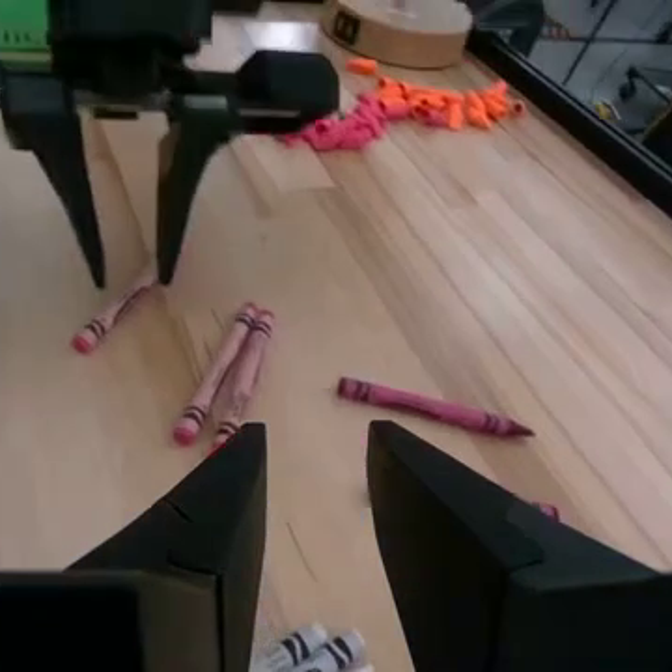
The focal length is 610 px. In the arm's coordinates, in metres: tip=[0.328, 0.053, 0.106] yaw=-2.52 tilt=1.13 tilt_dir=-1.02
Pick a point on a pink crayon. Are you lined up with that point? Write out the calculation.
Pink crayon: at (471, 419)
Spot straight below the gripper: (242, 653)
Error right in the picture: about 0.100 m
Error up in the picture: about 0.102 m
Picture right, in the arm's axes = (cos(yaw), sin(yaw)) = (cos(-2.52), sin(-2.52)) = (-0.813, -0.582)
Picture up, in the arm's axes = (-sin(yaw), cos(yaw)) = (0.582, -0.813)
Move = error right * picture right + error up * picture up = 0.100 * (-0.813, -0.582) + 0.102 * (0.582, -0.813) = (-0.022, -0.141) m
Target = tip + move = (0.328, 0.053) + (-0.022, -0.141) = (0.306, -0.088) m
Length of the move = sqrt((-0.022)^2 + (-0.141)^2) = 0.143 m
Lined up (within 0.02 m)? 0.143 >= 0.02, so no
